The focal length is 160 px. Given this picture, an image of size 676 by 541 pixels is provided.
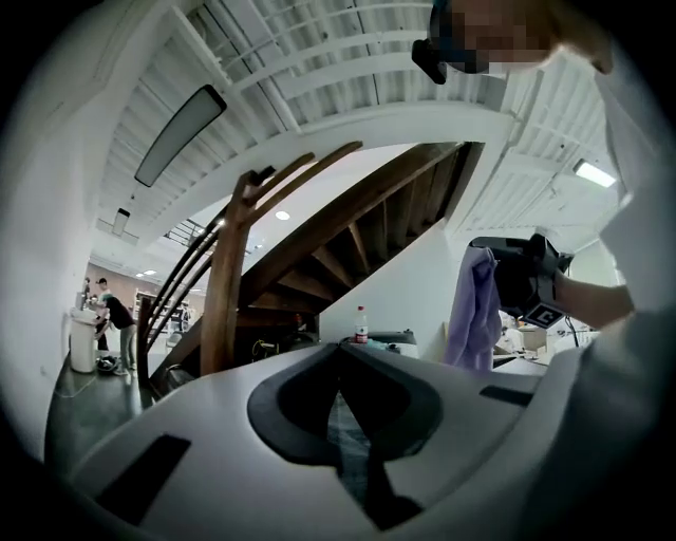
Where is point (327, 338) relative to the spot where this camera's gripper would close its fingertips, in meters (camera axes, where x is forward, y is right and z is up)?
(1.821, -0.104, -0.842)

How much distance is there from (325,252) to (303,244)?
0.29 m

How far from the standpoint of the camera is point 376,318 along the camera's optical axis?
1840 mm

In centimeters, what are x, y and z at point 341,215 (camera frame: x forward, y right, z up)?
(86.3, 3.4, 29.7)

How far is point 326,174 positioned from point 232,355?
4.242 feet

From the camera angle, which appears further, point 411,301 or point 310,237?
point 411,301

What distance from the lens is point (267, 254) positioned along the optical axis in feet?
3.09

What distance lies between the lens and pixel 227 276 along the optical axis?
856mm

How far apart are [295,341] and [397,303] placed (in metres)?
1.23

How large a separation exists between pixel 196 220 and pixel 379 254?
4.65 m

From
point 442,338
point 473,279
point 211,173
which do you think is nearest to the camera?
point 473,279

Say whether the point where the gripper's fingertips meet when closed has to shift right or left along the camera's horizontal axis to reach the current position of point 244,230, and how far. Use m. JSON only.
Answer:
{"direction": "left", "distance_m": 0.631}

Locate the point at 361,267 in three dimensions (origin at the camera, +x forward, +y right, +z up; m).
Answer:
(1.673, 0.277, 0.004)

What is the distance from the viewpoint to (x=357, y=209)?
0.84 m

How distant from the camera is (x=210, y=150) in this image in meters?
1.02

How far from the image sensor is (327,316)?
6.575 feet

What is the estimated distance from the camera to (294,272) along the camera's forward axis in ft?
3.71

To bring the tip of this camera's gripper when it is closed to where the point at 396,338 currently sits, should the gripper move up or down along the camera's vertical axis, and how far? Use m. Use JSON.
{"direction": "down", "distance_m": 0.575}

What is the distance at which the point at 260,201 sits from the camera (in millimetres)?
1107

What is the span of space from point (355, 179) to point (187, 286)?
1488 millimetres

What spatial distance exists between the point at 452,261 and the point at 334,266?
1.59 metres

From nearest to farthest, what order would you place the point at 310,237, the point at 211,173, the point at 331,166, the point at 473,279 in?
the point at 473,279 → the point at 310,237 → the point at 331,166 → the point at 211,173

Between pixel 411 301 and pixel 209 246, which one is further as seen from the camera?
pixel 411 301

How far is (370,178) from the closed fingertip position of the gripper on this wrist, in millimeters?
1006

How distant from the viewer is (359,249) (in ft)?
4.09

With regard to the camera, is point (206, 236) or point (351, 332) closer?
point (206, 236)

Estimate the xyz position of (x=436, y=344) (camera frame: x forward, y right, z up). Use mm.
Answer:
(1587, 1186, -901)
